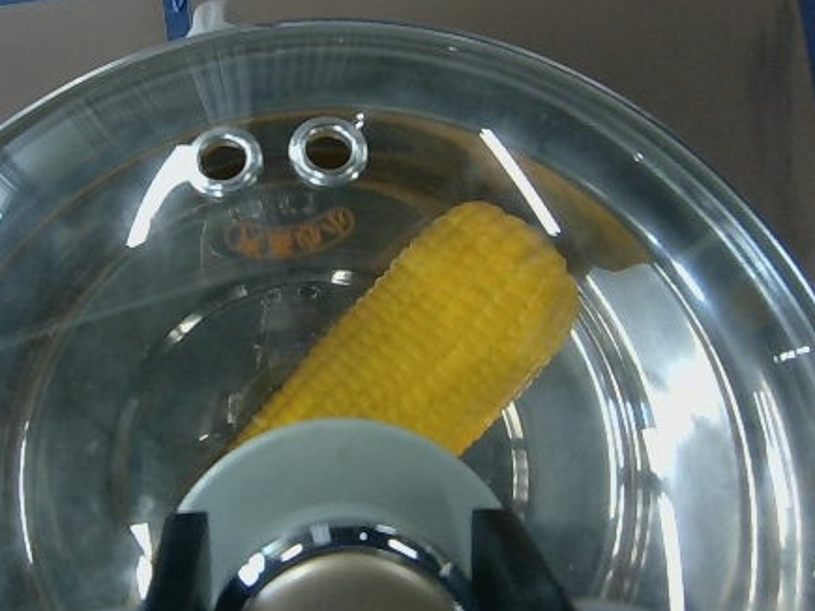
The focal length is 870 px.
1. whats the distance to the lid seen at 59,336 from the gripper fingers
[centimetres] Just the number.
12.9
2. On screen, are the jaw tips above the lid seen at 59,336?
no
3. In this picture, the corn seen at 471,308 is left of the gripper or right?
right
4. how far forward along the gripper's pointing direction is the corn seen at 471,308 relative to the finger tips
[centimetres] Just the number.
7.3
